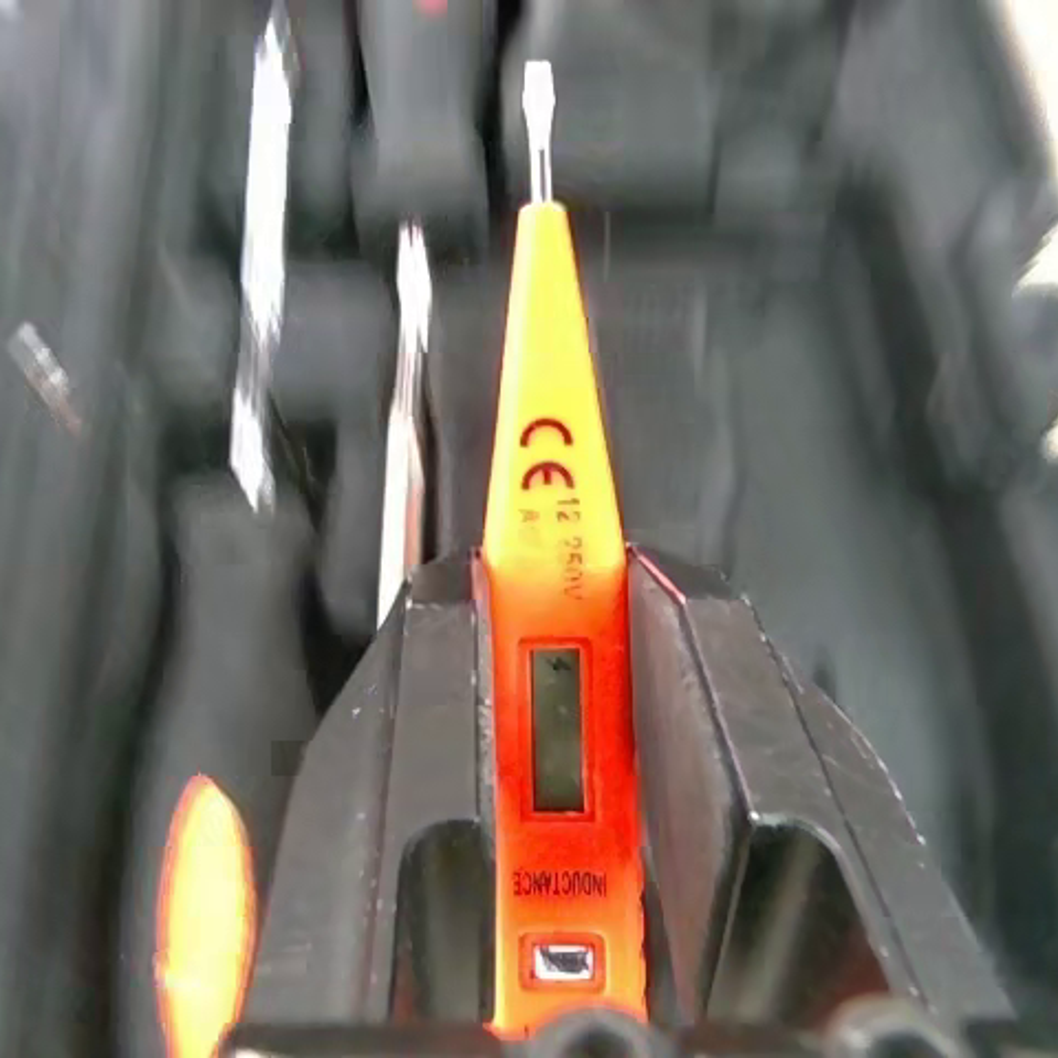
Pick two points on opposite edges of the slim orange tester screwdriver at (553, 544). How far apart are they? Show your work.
True size ≈ 1.5 cm
Edges: (481, 547), (624, 543)
Size in pixels = √((624 - 481)² + (547 - 543)²) = 143 px
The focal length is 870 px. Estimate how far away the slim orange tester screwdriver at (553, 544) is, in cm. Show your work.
Depth = focal length · true size / size in pixels = 870 · 1.5 / 143 = 9.1 cm
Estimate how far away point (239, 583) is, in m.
0.109
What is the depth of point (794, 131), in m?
0.143
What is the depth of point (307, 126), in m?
0.142
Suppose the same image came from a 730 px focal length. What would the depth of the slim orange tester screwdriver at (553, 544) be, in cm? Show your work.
Depth = focal length · true size / size in pixels = 730 · 1.5 / 143 = 7.7 cm
